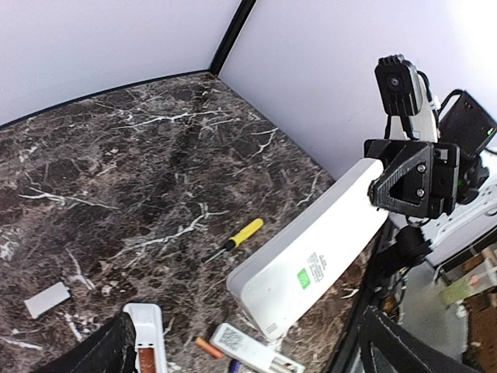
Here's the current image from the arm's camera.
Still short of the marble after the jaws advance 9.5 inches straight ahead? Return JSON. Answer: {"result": true}
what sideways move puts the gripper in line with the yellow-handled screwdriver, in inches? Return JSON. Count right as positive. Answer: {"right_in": -0.1}
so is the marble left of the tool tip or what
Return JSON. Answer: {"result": true}
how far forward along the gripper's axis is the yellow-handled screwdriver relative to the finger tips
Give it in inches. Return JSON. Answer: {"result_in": 12.3}
